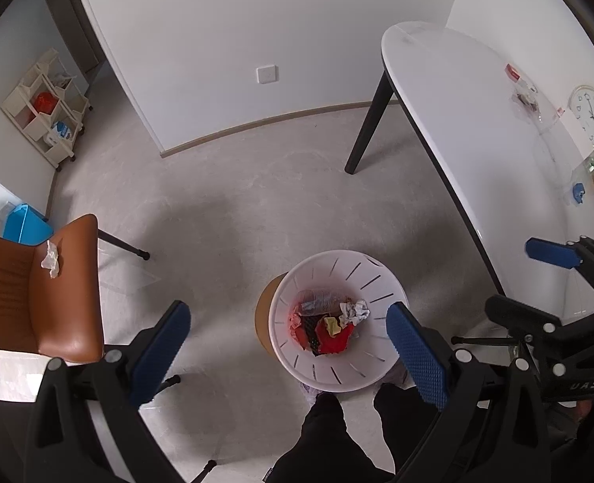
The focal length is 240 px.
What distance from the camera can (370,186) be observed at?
1.051m

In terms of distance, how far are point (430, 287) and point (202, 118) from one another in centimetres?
127.5

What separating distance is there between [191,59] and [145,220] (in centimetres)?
73.6

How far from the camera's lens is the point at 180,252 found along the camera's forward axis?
36.20 inches

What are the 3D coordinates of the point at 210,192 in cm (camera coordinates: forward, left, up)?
(101.9, 38.4, 21.9)

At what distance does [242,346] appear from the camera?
0.812 meters

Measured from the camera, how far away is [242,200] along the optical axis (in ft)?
3.312

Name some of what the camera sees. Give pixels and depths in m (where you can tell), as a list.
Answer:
- ball (353, 312): 0.549 m
- tan round disc (265, 318)
- round clock (590, 115)

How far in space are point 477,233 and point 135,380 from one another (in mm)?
298

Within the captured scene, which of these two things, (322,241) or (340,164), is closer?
(322,241)

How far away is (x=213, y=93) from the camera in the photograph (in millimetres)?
880

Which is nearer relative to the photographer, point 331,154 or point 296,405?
point 296,405

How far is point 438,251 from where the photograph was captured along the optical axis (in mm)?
954

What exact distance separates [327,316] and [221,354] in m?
0.487

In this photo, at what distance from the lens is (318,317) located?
0.553 meters

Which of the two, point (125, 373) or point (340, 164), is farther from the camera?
point (340, 164)

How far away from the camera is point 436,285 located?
0.903 m

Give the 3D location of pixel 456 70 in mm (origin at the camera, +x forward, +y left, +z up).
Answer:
(326, -336, 354)
